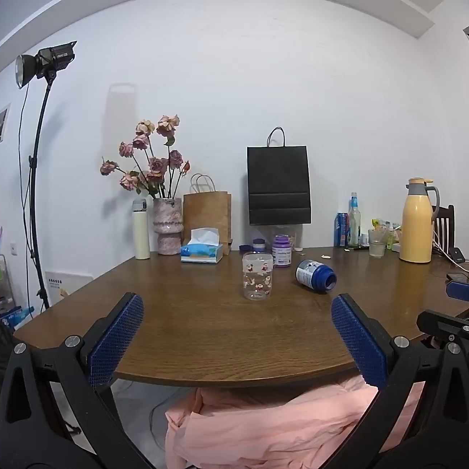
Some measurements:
For the brown table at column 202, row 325 versus the yellow jug, closer to the camera is the brown table.
The estimated width of the blue cup is 64 mm.
The image puts the tissue box at a depth of 754 mm.
Between the blue cup and the white flask, the nearer to the camera turns out to be the blue cup.
